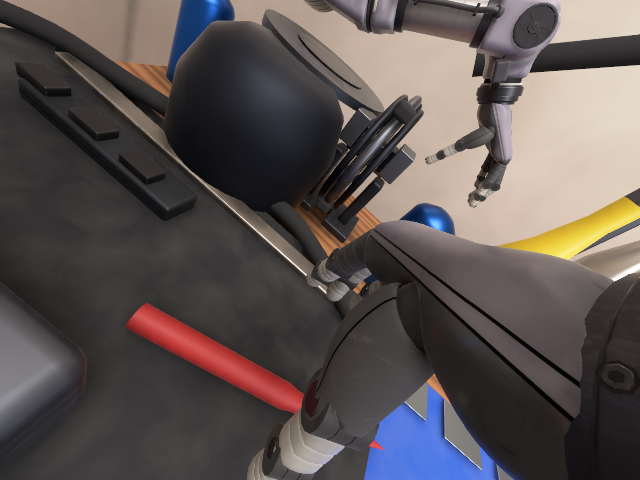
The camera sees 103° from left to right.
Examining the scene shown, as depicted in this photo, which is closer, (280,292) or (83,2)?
(280,292)

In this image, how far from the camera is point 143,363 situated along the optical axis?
0.587 ft

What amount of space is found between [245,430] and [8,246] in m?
0.209

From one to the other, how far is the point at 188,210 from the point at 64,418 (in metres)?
0.187

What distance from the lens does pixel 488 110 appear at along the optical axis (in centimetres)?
42.0

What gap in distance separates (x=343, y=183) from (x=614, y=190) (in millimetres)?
1084

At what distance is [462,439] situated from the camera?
11.82 inches

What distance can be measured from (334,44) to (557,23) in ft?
2.647

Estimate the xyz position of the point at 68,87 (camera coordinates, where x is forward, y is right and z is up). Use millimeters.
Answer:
(246, -242, 147)

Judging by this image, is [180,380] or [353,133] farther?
[353,133]

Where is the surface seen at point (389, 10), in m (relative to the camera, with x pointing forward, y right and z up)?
(0.356, 0.097, 0.319)

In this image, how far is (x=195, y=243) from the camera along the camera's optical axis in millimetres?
258

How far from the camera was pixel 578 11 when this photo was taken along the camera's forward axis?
69.7 cm

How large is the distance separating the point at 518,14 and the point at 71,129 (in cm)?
51.1

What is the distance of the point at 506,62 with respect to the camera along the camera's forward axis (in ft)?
1.117

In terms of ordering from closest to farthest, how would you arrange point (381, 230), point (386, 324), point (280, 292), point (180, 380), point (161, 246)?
point (386, 324) → point (381, 230) → point (180, 380) → point (161, 246) → point (280, 292)

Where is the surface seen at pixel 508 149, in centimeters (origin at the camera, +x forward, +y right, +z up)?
(43.0, 31.7, 15.2)

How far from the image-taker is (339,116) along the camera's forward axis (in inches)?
12.66

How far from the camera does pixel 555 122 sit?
2.683 ft

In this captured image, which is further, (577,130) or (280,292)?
(577,130)

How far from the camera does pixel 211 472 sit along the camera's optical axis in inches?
6.54

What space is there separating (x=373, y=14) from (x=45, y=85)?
39.4 cm

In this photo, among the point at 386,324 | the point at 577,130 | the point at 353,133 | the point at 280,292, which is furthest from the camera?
the point at 577,130
